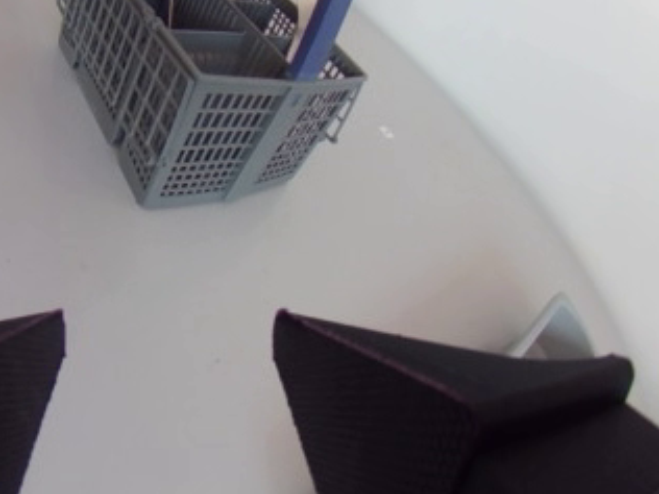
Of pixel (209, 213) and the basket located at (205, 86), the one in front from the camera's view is the basket located at (205, 86).
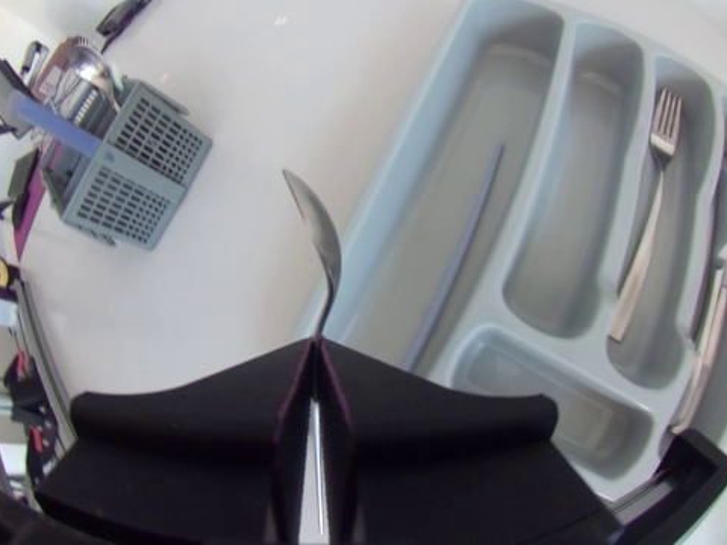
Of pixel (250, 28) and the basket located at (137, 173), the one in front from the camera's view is the basket located at (137, 173).
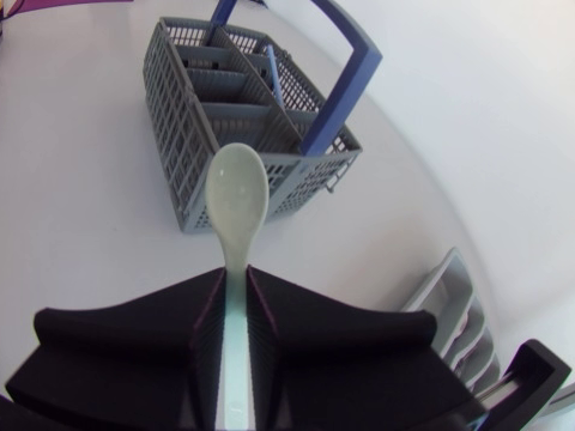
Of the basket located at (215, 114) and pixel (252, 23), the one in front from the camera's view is the basket located at (215, 114).
